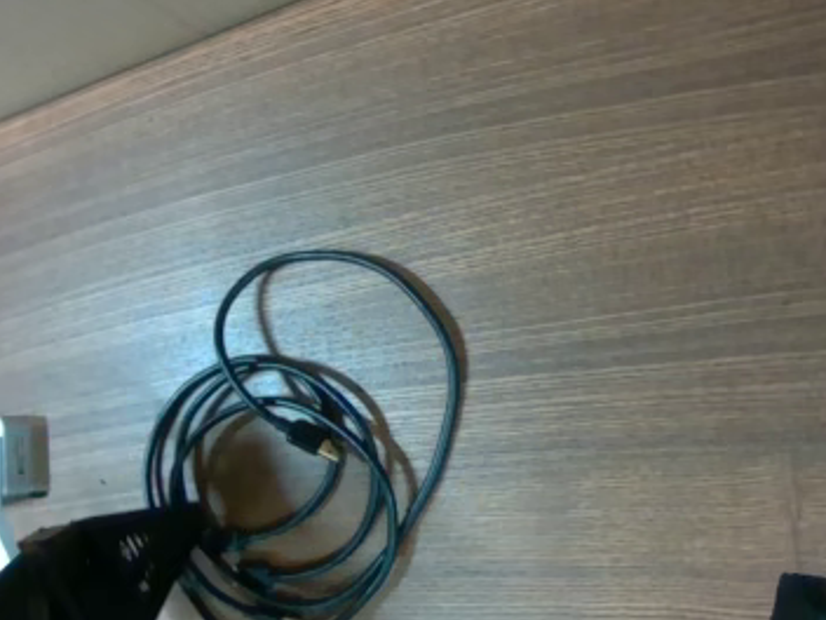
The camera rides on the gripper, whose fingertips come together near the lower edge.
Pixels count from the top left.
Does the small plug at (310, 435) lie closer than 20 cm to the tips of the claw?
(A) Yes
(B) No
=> (B)
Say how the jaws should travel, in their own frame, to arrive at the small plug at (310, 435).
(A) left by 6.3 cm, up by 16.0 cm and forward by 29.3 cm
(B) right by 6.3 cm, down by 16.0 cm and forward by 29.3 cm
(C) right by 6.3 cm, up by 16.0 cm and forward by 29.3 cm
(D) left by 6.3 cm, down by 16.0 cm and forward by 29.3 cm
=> (D)
